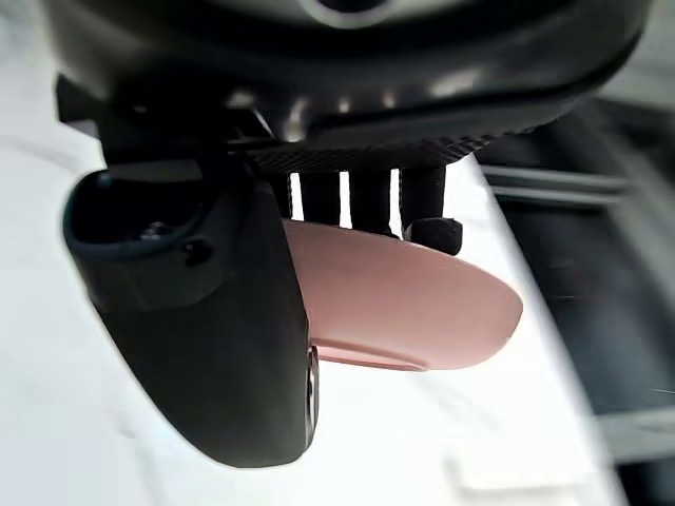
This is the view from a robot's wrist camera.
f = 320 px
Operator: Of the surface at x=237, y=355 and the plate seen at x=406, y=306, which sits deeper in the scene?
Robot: the plate seen at x=406, y=306
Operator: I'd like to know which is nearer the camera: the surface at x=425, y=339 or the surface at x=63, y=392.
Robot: the surface at x=425, y=339
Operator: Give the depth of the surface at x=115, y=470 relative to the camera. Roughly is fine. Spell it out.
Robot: forty-one centimetres
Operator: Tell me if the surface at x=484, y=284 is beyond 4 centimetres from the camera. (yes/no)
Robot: yes
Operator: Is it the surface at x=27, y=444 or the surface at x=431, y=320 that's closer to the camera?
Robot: the surface at x=431, y=320
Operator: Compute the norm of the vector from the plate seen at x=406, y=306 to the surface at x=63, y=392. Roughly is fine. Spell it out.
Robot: fifty-seven centimetres
